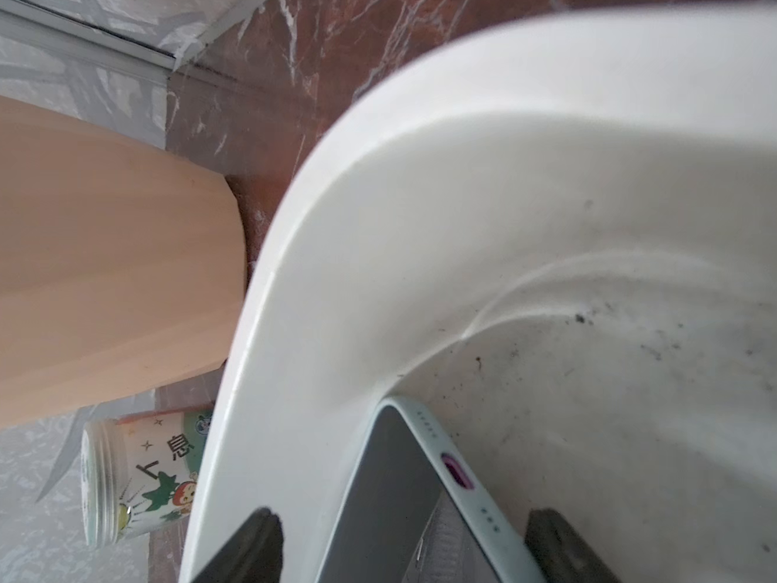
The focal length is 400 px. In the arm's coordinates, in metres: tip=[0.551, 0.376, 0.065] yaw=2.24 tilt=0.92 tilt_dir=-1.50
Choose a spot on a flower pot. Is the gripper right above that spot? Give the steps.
Flower pot: pixel (36, 248)
Going straight down, the gripper lands at: (514, 468)
Offset right in the picture ~ -0.191 m
Offset up in the picture ~ 0.072 m
Picture right, in the arm's axes = (cos(yaw), sin(yaw)) = (cos(2.24), sin(2.24)) = (-0.620, 0.784)
Picture up, in the arm's axes = (-sin(yaw), cos(yaw)) = (-0.784, -0.620)
Move = offset right * picture right + offset up * picture up = -0.191 * (-0.620, 0.784) + 0.072 * (-0.784, -0.620) = (0.062, -0.194) m
New position = tip + move = (0.551, 0.376) + (0.062, -0.194) = (0.613, 0.182) m
Length of the move = sqrt(0.062**2 + (-0.194)**2) = 0.204 m
Lined up (within 0.02 m)? 0.204 >= 0.02, so no
